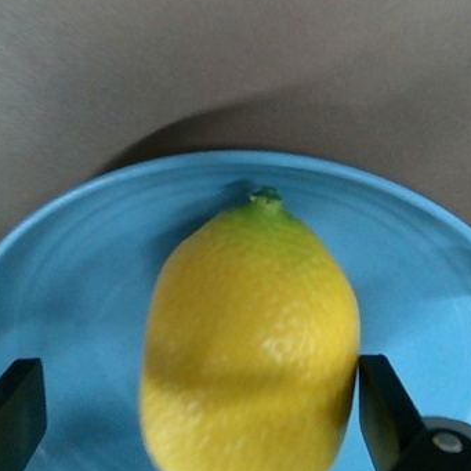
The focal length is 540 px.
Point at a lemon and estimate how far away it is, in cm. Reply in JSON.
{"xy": [254, 332], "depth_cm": 12.8}
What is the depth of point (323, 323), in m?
0.133
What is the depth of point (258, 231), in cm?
14.4
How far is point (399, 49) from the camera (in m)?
0.151
